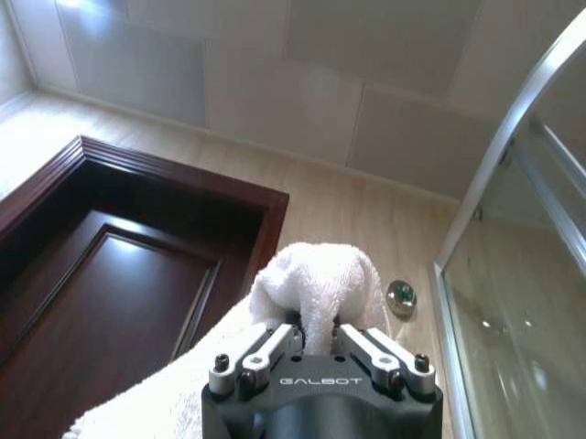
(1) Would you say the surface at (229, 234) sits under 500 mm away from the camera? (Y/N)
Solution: N
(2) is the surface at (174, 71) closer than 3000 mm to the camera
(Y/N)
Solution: Y
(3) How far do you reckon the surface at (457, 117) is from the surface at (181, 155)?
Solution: roughly 996 mm
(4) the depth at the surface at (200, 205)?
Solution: roughly 1020 mm
